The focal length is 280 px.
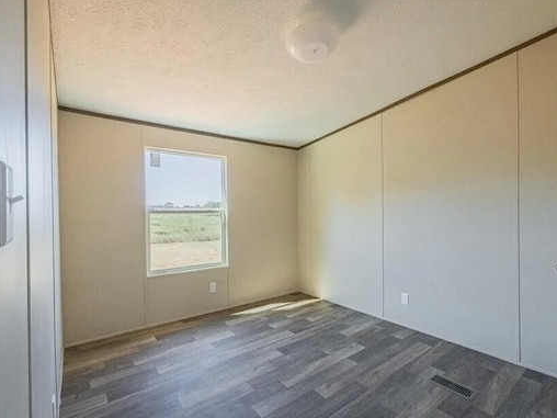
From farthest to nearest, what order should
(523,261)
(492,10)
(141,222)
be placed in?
(141,222), (523,261), (492,10)

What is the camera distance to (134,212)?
3318 mm

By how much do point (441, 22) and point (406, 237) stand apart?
6.41ft

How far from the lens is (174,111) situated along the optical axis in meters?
3.11

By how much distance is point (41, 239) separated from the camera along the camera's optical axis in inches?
50.3

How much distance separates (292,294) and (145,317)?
206 centimetres

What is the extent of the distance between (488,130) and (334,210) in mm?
2039

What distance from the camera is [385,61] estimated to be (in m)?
2.20

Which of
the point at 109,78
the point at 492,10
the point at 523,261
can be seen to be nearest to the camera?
the point at 492,10

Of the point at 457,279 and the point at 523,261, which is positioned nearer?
the point at 523,261

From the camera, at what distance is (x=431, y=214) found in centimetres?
269

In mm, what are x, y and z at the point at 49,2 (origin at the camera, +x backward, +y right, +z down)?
(-1653, -1218, -1113)

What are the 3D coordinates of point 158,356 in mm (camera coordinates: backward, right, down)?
(-2650, -1075, 1343)

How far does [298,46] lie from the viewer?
72.3 inches

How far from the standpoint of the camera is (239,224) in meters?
4.04

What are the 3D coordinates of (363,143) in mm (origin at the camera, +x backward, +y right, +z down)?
(-3435, 1090, -830)

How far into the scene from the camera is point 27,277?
2.86 ft

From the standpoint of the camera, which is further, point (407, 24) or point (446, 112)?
point (446, 112)

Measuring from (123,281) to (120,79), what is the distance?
205cm

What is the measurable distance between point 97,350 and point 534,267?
391 centimetres

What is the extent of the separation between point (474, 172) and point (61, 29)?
10.6ft

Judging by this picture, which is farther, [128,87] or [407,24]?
[128,87]

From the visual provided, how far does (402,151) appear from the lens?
2.95 meters
